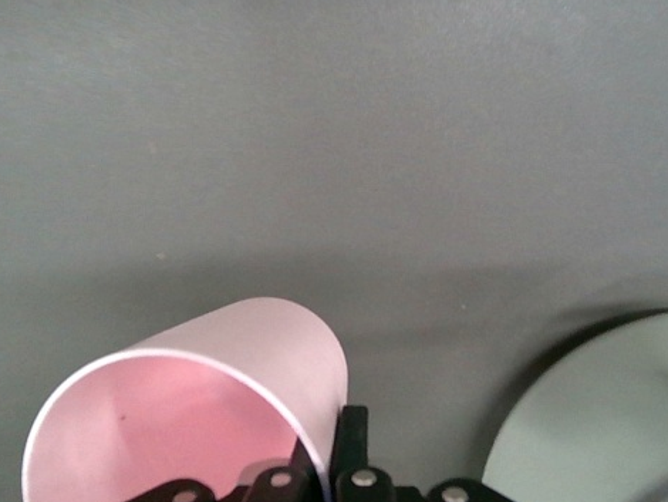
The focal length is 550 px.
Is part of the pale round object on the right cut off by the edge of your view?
Yes, it is cut off.

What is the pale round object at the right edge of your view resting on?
The pale round object is on a plain grey surface.

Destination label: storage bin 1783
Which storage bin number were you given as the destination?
Bin 1783

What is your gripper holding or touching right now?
A pink cup

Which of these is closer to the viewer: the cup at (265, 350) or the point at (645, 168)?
the cup at (265, 350)

